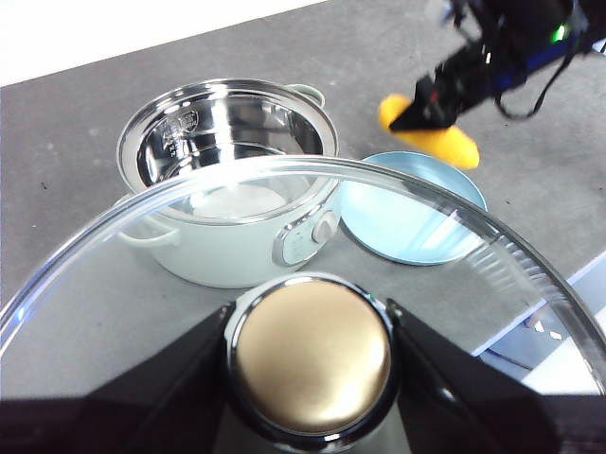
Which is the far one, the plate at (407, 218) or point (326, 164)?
The plate at (407, 218), it's more distant.

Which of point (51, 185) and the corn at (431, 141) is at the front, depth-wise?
The corn at (431, 141) is nearer the lens.

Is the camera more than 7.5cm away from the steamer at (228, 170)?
Yes.

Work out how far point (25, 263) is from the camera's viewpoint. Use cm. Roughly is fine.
Close to 52cm.

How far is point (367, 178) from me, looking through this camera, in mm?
176mm, roughly.

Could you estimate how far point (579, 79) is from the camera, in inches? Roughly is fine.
It's roughly 32in from the lens.

